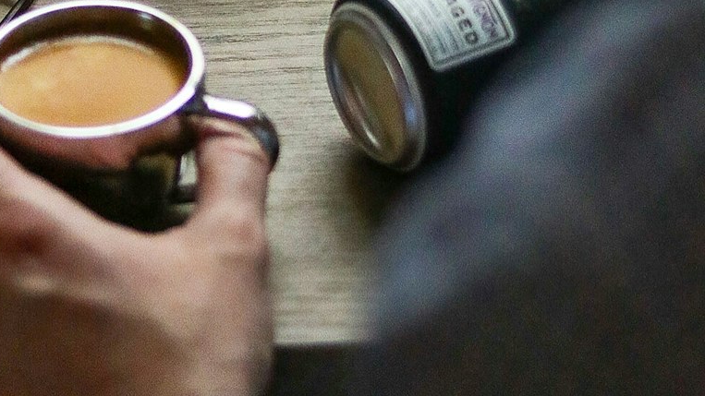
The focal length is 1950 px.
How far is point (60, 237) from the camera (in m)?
0.55
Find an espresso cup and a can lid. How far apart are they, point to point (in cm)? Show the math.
Espresso cup: at (102, 93), depth ≈ 60.0 cm
Can lid: at (374, 85), depth ≈ 61.2 cm
Gap in the image plane ≈ 8.5 cm
Depth gap = 61.2 − 60.0 = 1.2 cm
Total distance = √(gap in the image plane² + depth gap²) = √(8.5² + 1.2²) = 8.6 cm
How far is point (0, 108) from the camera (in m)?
0.58
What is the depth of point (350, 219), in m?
0.63
